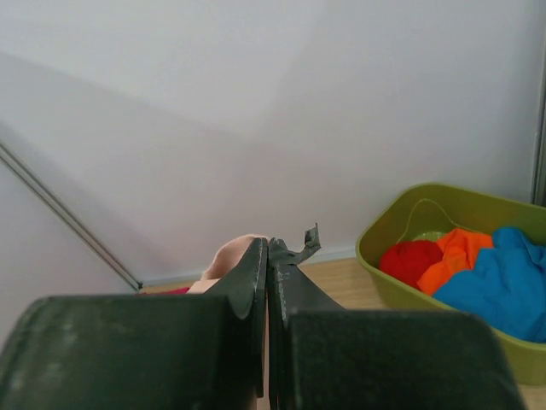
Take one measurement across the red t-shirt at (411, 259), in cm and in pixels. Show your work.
Physical size ~ 9.4 cm
Edges: (394, 245), (426, 271)
Size in the image = sqrt((426 - 394)**2 + (271 - 245)**2) = 41 px
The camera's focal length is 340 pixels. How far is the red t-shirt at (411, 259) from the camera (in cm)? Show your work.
Depth = focal length * physical size / size in the image = 340 * 9.4 / 41 = 78.0 cm
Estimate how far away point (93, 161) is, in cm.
84.1
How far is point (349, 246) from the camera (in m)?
0.911
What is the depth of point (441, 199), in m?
0.747
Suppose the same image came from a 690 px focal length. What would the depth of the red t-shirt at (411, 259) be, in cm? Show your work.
Depth = focal length * physical size / size in the image = 690 * 9.4 / 41 = 158.2 cm
